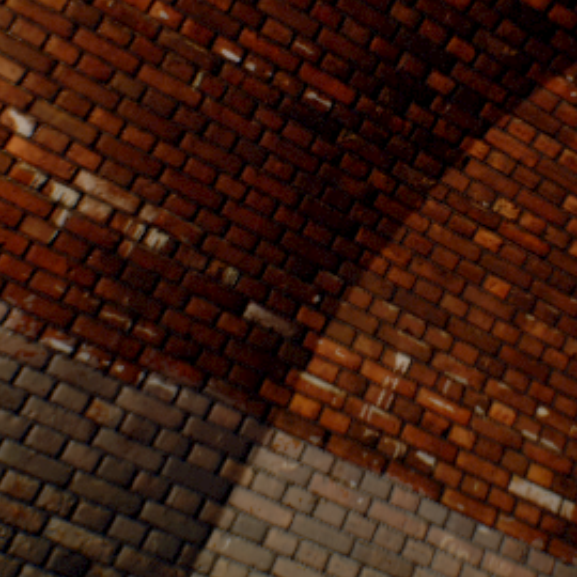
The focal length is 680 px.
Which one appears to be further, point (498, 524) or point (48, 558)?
point (498, 524)

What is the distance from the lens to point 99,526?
10.2 feet

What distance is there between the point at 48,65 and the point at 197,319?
132 centimetres

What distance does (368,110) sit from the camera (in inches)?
126

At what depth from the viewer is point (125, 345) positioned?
3.18 m

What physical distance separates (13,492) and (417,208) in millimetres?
2104

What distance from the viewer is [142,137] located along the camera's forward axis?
126 inches

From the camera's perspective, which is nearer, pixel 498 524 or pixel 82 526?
pixel 82 526

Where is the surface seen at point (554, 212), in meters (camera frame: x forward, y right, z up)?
(3.33, 1.36, 0.39)

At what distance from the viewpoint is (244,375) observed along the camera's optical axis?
10.7 feet

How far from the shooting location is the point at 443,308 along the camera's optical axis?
3.42 metres

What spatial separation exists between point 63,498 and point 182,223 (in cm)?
122

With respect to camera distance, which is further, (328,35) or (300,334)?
(300,334)

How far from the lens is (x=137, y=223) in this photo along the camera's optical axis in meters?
3.20

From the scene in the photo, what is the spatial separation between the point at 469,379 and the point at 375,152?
1.23 meters

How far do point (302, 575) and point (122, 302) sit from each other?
1.44 meters

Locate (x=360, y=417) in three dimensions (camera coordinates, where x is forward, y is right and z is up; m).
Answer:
(3.35, 0.36, -0.59)

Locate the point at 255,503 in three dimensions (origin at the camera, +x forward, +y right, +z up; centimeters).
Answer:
(324, -12, -92)

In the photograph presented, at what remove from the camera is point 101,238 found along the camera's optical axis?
10.4 feet

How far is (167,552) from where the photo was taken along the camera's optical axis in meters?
3.16

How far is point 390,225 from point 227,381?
41.4 inches
